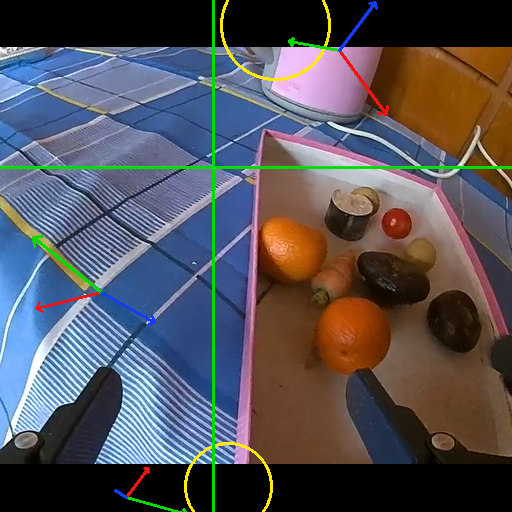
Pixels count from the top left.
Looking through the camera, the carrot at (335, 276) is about 0.184 m away.
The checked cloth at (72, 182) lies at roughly 0.213 m from the camera.
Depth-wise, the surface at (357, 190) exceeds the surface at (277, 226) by 0.078 m.
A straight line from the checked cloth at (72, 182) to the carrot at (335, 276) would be 0.191 m long.
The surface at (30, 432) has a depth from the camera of 0.062 m.
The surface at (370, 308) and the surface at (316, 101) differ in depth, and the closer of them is the surface at (370, 308).
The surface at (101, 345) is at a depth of 0.148 m.
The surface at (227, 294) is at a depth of 0.182 m.
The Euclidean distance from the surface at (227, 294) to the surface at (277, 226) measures 0.046 m.
